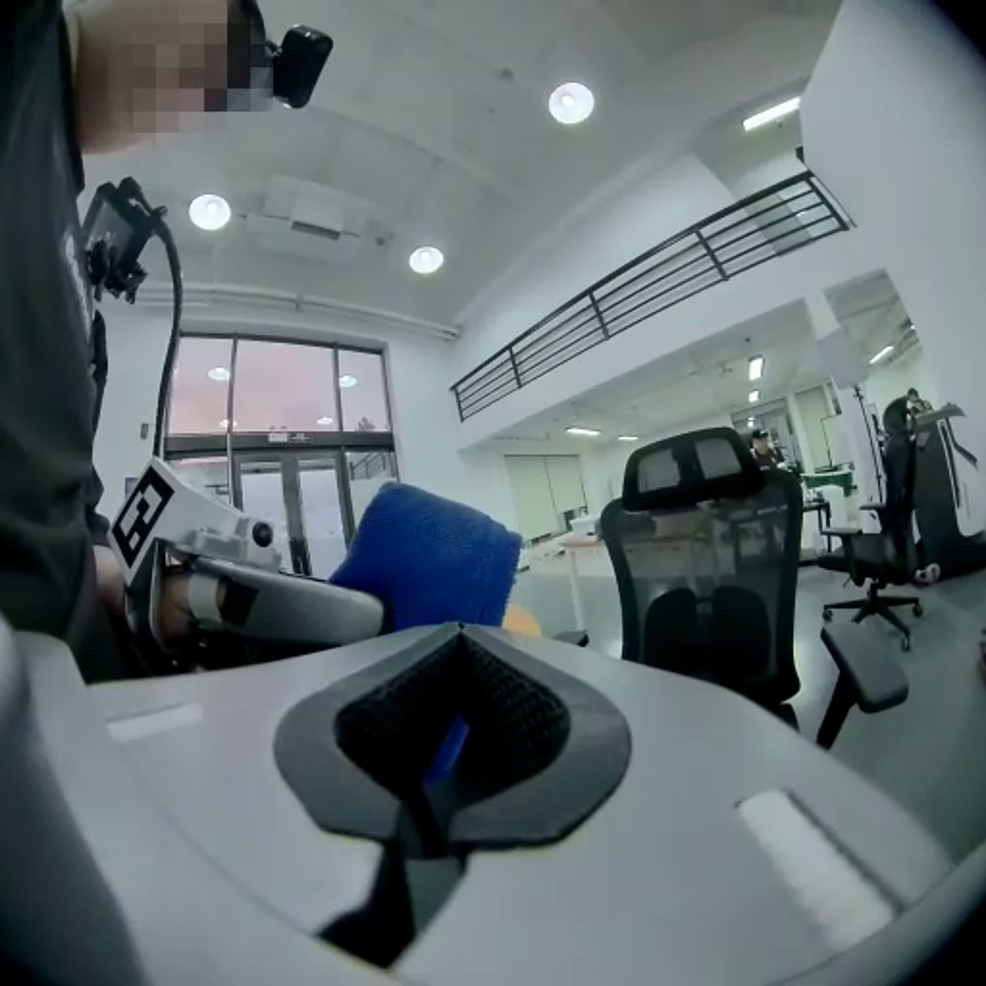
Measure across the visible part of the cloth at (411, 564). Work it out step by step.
True size ≈ 8.0 cm
Edges: (353, 543), (509, 599)
Apparent size = √((509 − 353)² + (599 − 543)²) = 166 px
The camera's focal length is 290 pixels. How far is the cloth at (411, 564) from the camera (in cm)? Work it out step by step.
Depth = focal length × true size ÷ apparent size = 290 × 8.0 ÷ 166 = 14.0 cm
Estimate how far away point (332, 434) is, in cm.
447.0
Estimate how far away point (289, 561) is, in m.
3.817
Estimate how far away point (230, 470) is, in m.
3.570
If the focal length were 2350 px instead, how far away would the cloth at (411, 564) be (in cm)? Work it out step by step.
Depth = focal length × true size ÷ apparent size = 2350 × 8.0 ÷ 166 = 113.3 cm
